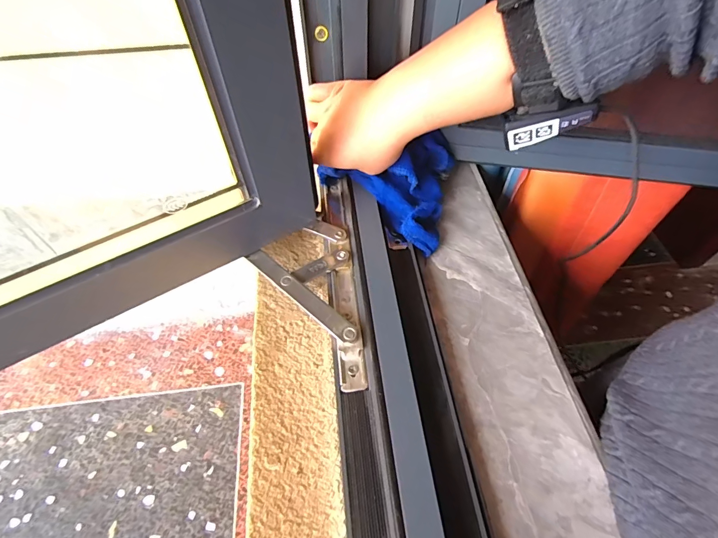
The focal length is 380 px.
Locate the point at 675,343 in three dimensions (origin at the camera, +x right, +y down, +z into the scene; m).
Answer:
(0.218, 0.051, 0.263)

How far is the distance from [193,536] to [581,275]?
1.11 metres

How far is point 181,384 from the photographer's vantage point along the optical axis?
1229 mm

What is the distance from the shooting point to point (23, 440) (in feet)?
3.67

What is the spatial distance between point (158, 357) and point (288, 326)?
3.722 feet

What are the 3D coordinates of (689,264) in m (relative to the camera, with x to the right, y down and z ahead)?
(1.250, -0.016, 1.444)

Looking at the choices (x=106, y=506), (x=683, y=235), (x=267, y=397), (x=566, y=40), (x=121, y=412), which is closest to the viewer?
(x=566, y=40)

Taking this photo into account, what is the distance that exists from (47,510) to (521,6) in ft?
4.81

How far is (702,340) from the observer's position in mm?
223

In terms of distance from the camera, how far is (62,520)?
3.314 ft

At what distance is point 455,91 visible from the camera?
0.29 meters

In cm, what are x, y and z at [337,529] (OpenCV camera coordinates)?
(-1.4, 17.9, 26.1)

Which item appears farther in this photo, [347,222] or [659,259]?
[659,259]

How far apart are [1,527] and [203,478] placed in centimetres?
52.1

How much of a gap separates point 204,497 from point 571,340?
1.24m

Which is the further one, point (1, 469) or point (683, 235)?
point (683, 235)

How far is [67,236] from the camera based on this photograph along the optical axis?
1037 millimetres

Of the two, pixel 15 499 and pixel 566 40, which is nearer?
pixel 566 40

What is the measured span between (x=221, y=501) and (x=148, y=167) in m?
0.90

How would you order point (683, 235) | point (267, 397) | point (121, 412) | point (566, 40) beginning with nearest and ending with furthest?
point (566, 40), point (267, 397), point (121, 412), point (683, 235)

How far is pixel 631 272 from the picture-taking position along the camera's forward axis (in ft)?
4.73

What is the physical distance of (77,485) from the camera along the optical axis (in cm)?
105.9

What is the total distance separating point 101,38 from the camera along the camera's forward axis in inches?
26.36
